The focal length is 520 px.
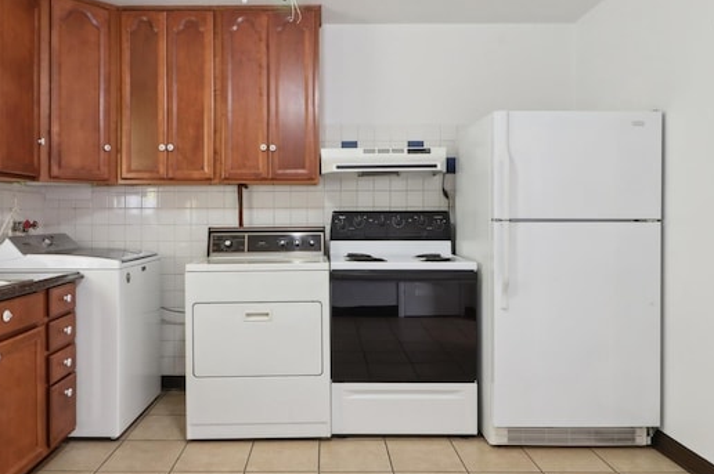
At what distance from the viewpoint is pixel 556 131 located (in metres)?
2.52

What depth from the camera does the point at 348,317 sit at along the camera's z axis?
8.67ft

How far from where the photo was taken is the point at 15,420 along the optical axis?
1956mm

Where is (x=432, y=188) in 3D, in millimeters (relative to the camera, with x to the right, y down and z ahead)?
(476, -308, 3322)

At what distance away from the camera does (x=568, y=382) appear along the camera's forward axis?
2.55 metres

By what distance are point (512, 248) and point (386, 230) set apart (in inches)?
34.8

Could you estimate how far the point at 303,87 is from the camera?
294 centimetres

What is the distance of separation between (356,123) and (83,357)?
2047 millimetres

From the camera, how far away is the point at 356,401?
266 centimetres

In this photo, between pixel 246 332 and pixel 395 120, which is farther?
pixel 395 120

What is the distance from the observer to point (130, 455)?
2.41 metres

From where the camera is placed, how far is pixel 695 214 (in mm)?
2342

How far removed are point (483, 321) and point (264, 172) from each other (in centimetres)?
144

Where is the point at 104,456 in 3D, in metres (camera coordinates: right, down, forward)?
(-1.19, 1.04, 2.39)

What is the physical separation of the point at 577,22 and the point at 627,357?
2074 mm

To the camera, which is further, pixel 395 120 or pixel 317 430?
pixel 395 120

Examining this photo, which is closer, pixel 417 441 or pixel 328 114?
pixel 417 441

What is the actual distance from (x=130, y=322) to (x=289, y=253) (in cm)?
97

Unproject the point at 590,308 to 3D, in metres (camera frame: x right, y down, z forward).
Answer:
(1.11, 0.34, 2.54)

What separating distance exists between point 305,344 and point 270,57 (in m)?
1.62

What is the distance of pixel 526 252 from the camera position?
253 cm
